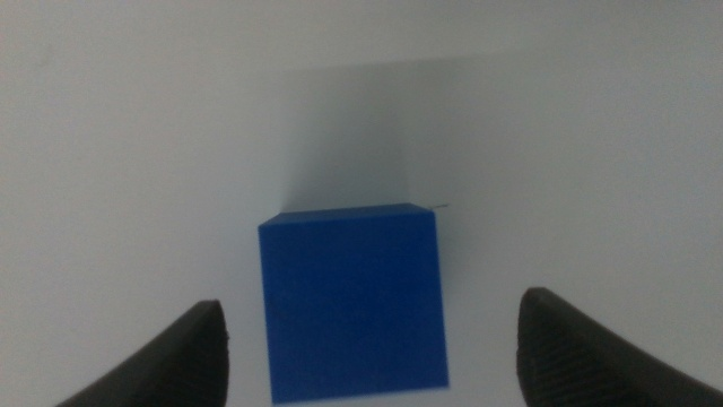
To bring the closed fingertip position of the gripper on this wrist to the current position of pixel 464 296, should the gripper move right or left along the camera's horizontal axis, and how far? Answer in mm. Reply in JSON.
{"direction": "right", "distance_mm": 32}

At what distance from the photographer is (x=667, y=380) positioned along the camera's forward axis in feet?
0.254

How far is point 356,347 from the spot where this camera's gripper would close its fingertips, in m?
0.019

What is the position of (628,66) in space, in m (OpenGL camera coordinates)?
(0.097, 0.052, -0.191)

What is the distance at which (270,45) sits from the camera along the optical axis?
0.597ft

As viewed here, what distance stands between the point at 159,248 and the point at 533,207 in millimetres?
136

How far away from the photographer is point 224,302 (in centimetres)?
18.2

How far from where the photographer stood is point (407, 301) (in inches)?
5.34

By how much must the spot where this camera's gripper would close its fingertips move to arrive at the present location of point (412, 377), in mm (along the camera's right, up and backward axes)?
(8, -17, -17)

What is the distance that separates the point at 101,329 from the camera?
0.181 meters

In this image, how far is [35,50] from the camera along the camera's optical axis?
17.7 centimetres

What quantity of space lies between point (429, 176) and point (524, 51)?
58 mm

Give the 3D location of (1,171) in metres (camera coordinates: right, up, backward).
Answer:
(-0.127, 0.012, -0.177)

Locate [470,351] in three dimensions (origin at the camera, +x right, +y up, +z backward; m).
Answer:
(0.038, -0.053, -0.189)

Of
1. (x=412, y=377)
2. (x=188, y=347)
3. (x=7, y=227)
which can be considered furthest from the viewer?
(x=7, y=227)

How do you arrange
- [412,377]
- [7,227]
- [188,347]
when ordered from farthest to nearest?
[7,227], [412,377], [188,347]

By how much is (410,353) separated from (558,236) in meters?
0.085

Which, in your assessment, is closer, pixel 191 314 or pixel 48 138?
pixel 191 314

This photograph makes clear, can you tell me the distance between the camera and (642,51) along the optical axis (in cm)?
19.1

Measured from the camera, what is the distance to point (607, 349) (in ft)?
0.285

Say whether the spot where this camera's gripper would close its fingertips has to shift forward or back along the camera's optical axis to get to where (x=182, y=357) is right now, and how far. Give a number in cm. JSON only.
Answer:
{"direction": "back", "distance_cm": 2.7}

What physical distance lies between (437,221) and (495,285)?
32 millimetres

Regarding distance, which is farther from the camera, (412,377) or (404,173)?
(404,173)

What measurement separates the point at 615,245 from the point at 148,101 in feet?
0.580

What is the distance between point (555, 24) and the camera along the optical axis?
0.620 feet

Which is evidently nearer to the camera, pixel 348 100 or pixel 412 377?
pixel 412 377
